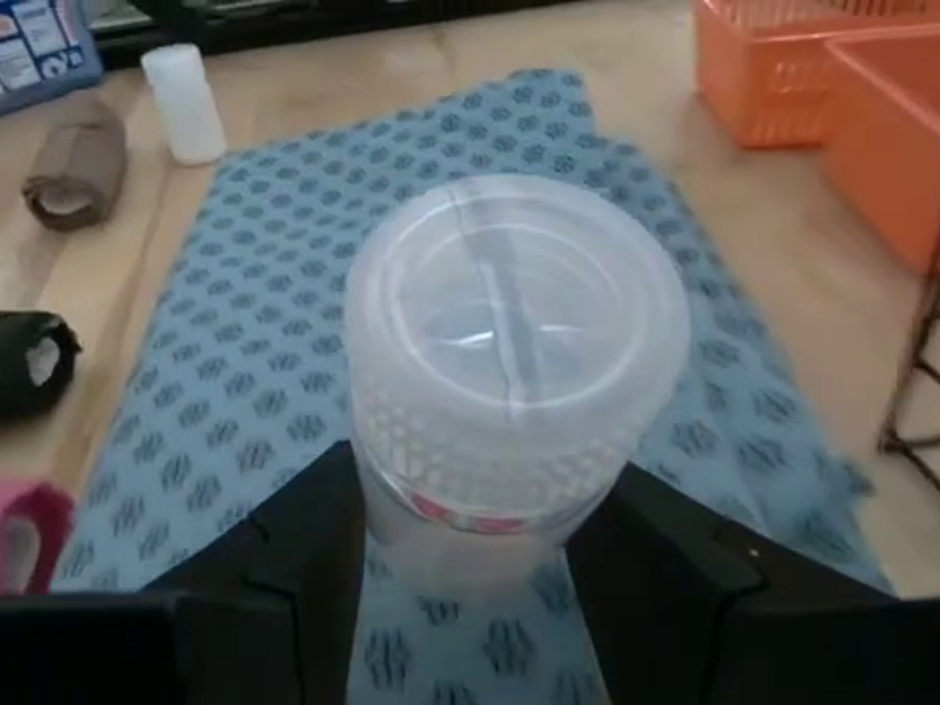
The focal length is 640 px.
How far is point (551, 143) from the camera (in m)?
0.239
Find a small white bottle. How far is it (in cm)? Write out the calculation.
Position in the image: (171, 61)
Edges: (160, 113), (212, 96)
Size in pixels = sqrt((212 - 160)**2 + (113 - 96)**2) = 55 px
Actual size ~ 3.0 cm
Depth = focal length * actual size / size in pixels = 640 * 3.0 / 55 = 34.9 cm
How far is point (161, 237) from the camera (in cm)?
30.9
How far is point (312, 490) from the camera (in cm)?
8.3
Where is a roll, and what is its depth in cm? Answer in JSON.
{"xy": [71, 188], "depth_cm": 30.9}
